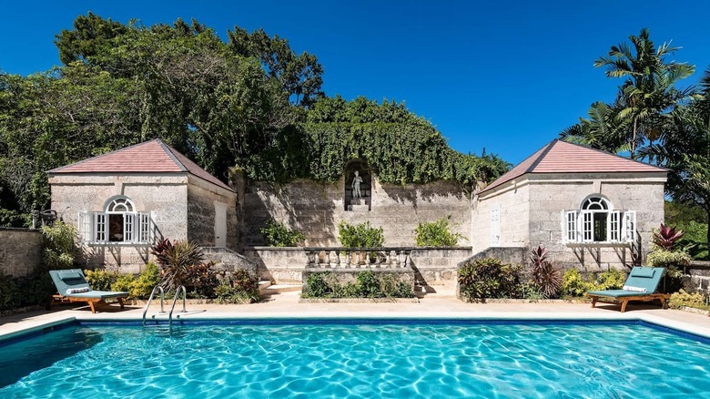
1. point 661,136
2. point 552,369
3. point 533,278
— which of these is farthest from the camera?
point 661,136

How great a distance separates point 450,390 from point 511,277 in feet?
19.9

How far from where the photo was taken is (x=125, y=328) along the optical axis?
827 centimetres

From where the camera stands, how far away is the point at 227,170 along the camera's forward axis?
18.2 metres

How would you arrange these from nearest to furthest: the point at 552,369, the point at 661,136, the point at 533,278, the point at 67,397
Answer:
the point at 67,397, the point at 552,369, the point at 533,278, the point at 661,136

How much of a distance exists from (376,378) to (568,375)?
3156 millimetres

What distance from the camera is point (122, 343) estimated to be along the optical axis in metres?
7.28

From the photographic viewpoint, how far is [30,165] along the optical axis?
15141mm

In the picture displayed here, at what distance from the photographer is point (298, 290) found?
41.6 ft

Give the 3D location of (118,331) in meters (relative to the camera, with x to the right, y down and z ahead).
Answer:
(-5.39, 3.00, 8.09)

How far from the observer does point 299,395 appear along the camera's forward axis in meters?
5.22

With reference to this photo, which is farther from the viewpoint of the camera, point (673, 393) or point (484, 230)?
point (484, 230)

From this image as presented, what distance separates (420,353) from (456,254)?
7961 mm

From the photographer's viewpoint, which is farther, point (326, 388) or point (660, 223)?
point (660, 223)

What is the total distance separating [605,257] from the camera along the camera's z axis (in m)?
11.1

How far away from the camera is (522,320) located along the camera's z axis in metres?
8.41

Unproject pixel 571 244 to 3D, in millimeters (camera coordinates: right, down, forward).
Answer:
(6705, 1398, 10992)

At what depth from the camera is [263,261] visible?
14.1 meters

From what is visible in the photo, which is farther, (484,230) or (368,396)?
(484,230)

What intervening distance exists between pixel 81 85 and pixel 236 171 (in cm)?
881

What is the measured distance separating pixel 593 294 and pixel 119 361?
11.1 m

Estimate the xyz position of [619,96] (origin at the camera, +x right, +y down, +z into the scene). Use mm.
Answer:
(12230, -4778, 16391)

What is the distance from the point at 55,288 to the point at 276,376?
818cm
